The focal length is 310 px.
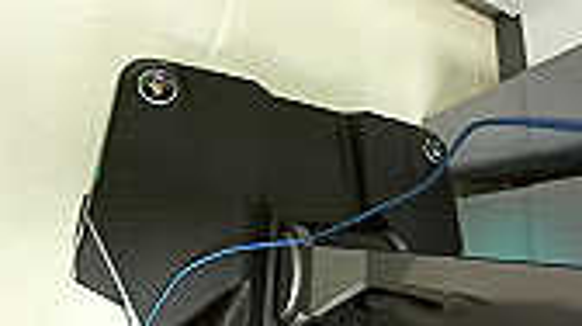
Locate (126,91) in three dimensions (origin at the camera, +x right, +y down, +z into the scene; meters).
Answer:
(-0.223, -0.097, 0.427)

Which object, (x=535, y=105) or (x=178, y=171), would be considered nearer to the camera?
(x=178, y=171)

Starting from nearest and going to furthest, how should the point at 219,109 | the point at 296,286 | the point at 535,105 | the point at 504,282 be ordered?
the point at 504,282
the point at 296,286
the point at 219,109
the point at 535,105

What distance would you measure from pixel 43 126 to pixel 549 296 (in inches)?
31.03

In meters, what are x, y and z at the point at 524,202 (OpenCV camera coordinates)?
(0.533, 0.091, 0.716)

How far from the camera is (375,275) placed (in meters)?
0.313

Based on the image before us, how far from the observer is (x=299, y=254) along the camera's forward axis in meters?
0.376

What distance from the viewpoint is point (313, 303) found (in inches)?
13.99

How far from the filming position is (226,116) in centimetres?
47.7

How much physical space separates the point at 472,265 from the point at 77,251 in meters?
0.411

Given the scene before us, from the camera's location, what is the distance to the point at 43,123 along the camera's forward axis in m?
0.620

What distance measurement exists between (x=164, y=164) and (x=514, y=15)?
4.673ft

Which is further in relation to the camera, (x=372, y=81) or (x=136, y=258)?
(x=372, y=81)

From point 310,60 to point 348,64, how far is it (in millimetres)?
134

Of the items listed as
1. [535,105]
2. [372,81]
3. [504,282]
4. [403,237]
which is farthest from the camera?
[372,81]

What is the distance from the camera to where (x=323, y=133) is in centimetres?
60.7

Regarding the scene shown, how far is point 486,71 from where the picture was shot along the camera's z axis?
1270mm

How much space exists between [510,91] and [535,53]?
1.485ft

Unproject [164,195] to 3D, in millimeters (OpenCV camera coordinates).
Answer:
(-166, 43, 414)

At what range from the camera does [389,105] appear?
102.1 centimetres

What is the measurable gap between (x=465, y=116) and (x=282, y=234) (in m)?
0.759

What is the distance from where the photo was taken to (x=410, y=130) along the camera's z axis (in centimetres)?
65.6

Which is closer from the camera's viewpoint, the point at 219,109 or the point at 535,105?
the point at 219,109
